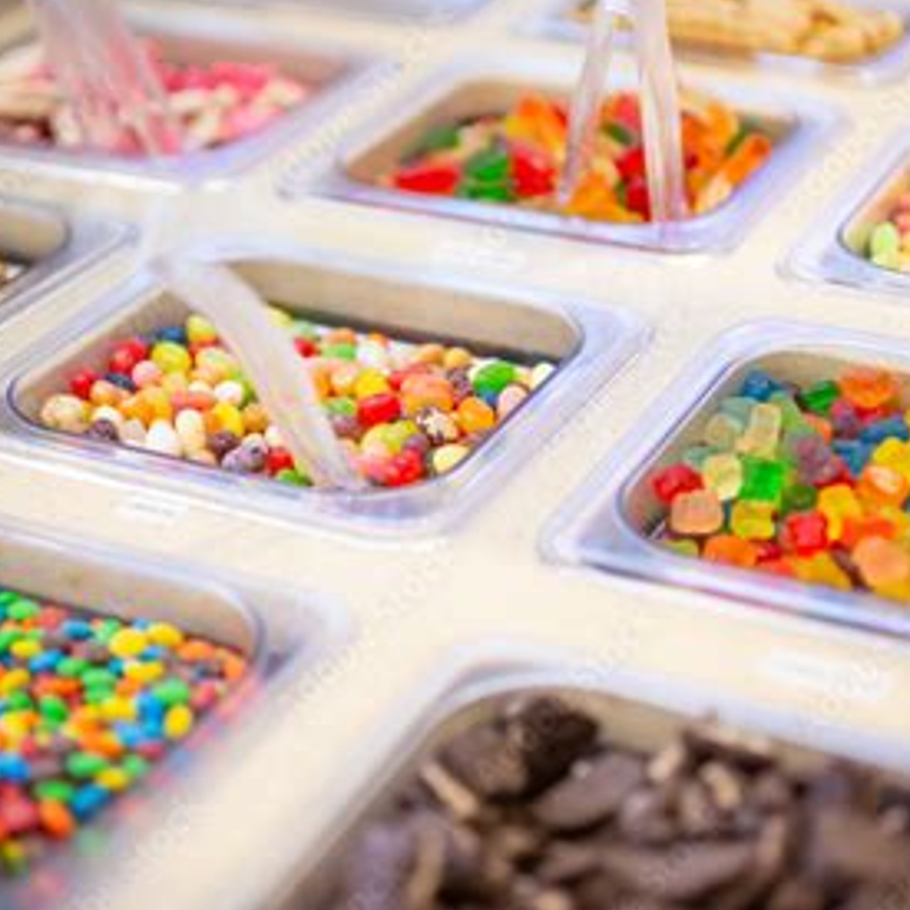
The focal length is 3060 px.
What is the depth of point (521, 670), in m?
0.73
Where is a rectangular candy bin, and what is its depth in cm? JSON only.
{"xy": [319, 302], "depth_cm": 92.7}
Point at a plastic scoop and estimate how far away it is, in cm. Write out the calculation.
Position in the image: (256, 355)
Opposite edges: (153, 213), (355, 488)
Size in pixels = √((355 − 153)² + (488 − 213)²) = 341 px
Actual size ≈ 8.8 cm
Distance from the camera = focal length × actual size ÷ size in pixels = 3060 × 8.8 ÷ 341 = 79.0 cm
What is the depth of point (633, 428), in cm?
81.5
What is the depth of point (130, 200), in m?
0.96
